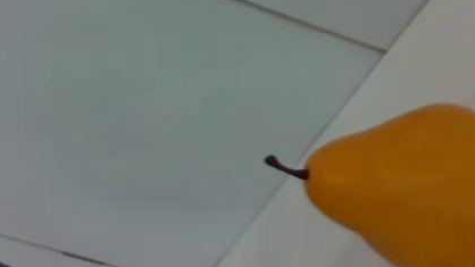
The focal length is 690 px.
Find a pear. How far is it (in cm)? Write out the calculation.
Pixel: (426, 183)
Edge pixels: (362, 235), (456, 106)
Apparent size = sqrt((456 - 362)**2 + (235 - 106)**2) = 160 px
True size ~ 6.7 cm
Depth = focal length * true size / apparent size = 690 * 6.7 / 160 = 28.9 cm
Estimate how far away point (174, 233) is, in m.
0.61
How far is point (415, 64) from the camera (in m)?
0.41
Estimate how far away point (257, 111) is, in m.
0.49
